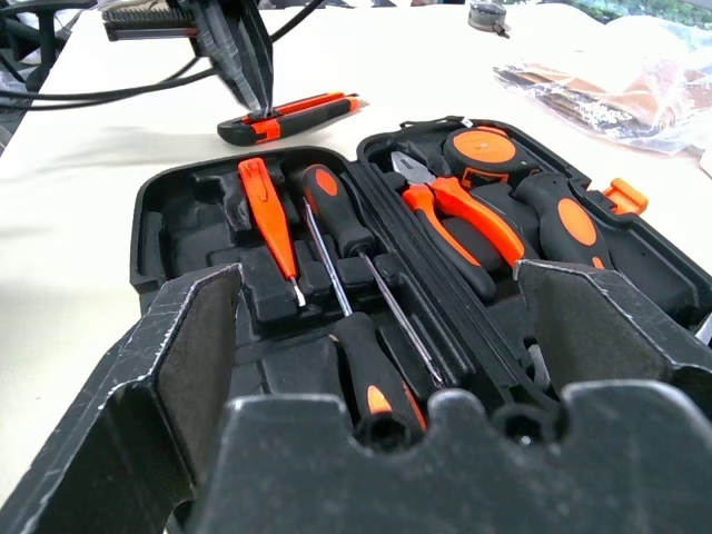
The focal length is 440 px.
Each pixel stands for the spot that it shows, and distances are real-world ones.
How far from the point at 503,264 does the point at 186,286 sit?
0.717 ft

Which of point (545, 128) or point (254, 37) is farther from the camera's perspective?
point (545, 128)

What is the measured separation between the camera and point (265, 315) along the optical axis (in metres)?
0.23

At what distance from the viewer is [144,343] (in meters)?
0.06

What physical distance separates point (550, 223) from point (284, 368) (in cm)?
17.7

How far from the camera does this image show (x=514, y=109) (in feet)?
1.56

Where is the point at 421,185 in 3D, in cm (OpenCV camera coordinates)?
(4.8, -5.6, 30.3)

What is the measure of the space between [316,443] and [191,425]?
0.03m

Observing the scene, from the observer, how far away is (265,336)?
8.92 inches

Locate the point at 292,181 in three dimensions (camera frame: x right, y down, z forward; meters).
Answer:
(-0.042, -0.060, 0.311)

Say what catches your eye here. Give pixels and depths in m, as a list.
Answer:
- short orange-red screwdriver [267,217]: 0.268 m
- utility knife [290,116]: 0.392 m

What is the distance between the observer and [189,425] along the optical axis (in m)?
0.07

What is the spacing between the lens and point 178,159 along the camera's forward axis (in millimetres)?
363

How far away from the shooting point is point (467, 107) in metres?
0.48

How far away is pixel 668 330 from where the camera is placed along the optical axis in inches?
2.42

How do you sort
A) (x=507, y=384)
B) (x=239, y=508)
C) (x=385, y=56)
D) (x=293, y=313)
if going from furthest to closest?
1. (x=385, y=56)
2. (x=293, y=313)
3. (x=507, y=384)
4. (x=239, y=508)

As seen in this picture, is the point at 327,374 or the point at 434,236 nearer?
the point at 327,374

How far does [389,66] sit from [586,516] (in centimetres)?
57.8
